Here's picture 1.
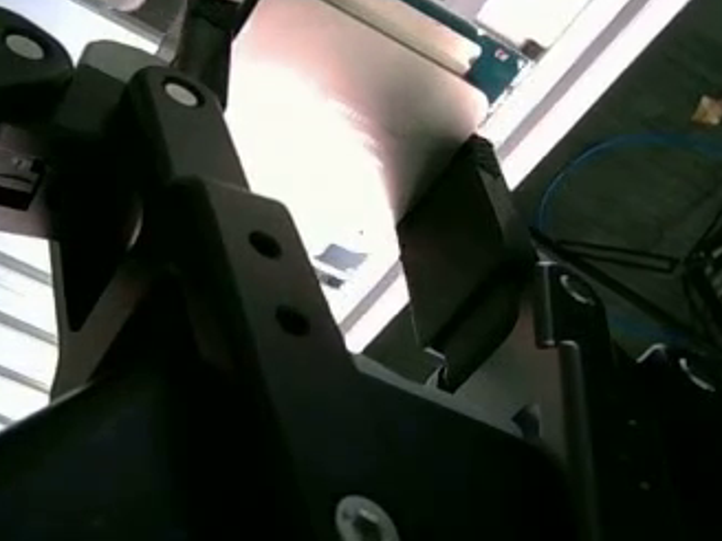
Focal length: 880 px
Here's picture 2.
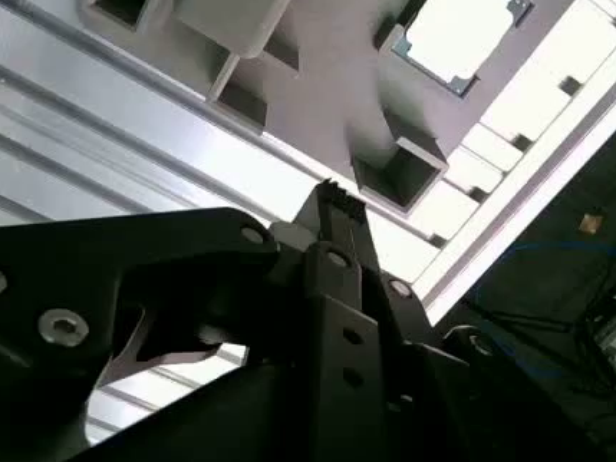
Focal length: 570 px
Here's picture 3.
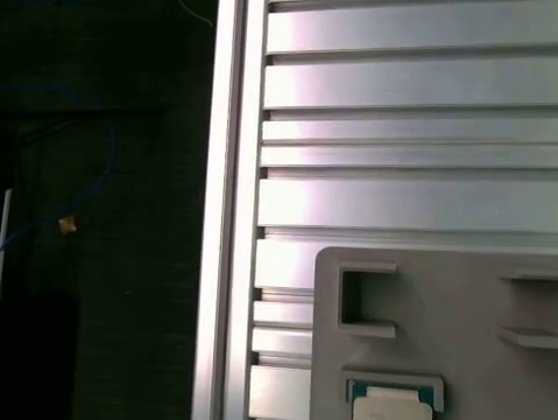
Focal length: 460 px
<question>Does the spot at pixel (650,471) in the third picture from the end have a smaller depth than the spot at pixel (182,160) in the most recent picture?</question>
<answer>Yes.</answer>
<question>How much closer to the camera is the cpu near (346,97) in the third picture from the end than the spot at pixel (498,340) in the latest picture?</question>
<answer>13.0 centimeters.</answer>
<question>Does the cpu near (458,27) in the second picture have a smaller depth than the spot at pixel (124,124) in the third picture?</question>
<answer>Yes.</answer>
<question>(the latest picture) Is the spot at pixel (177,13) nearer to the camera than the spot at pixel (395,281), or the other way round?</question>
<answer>The spot at pixel (395,281).</answer>
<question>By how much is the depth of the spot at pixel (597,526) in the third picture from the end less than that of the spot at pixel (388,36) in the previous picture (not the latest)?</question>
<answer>20.9 centimeters.</answer>
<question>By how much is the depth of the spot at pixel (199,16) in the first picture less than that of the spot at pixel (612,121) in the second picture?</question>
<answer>19.3 centimeters.</answer>
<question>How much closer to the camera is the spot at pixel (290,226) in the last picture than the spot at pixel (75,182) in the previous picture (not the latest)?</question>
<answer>5.2 centimeters.</answer>
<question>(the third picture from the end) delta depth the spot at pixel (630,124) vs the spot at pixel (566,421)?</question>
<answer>128.2 centimeters.</answer>
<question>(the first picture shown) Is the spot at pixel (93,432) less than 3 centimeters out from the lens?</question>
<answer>No.</answer>
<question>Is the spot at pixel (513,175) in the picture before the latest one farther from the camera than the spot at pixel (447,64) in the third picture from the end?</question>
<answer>Yes.</answer>
